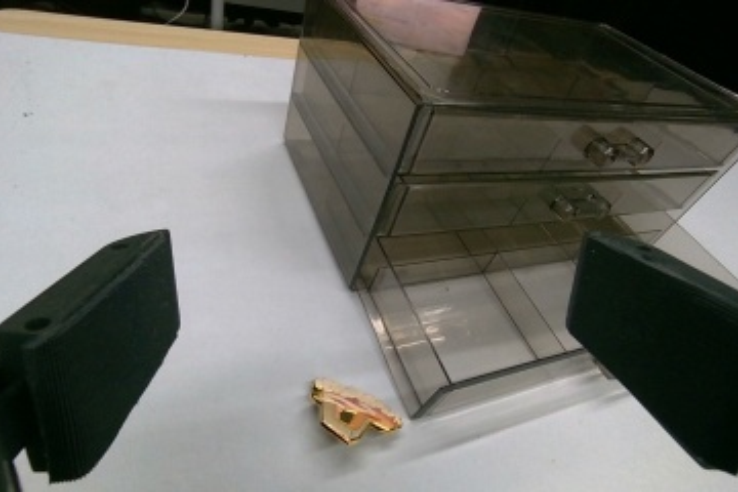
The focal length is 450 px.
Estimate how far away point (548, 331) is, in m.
0.235
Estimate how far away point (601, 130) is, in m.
0.200
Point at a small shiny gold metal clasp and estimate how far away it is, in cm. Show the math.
Position in the image: (355, 411)
Endpoints: (314, 402), (390, 432)
Size in pixels = √((390 - 314)² + (432 - 402)²) = 82 px
Physical size ≈ 3.1 cm
Depth = focal length · physical size / size in pixels = 450 · 3.1 / 82 = 17.0 cm
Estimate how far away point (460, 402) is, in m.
0.186
